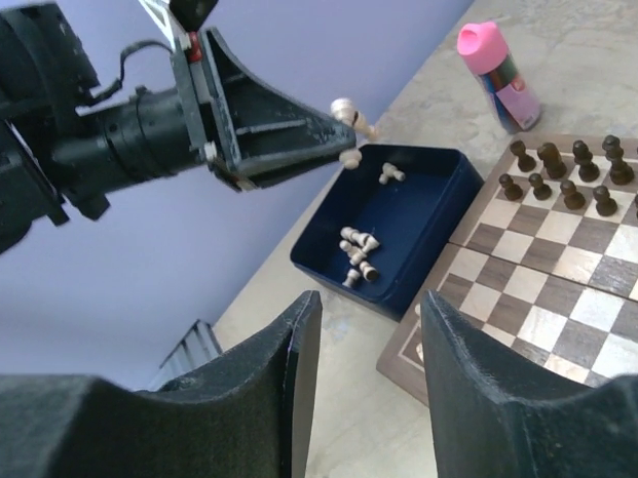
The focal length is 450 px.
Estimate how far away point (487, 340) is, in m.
0.099
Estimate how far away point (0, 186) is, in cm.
26.3
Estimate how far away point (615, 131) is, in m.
0.425
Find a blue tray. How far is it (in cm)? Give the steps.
Pixel: (410, 210)
Edge pixels: (340, 294), (428, 148)
Span in the image = √((428 - 340)² + (294 - 148)²) = 170 px
Actual span ≈ 19.3 cm
Depth = focal length × actual span / span in the image = 450 × 19.3 / 170 = 51.1 cm
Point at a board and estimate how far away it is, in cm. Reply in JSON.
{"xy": [610, 296], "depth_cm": 32.5}
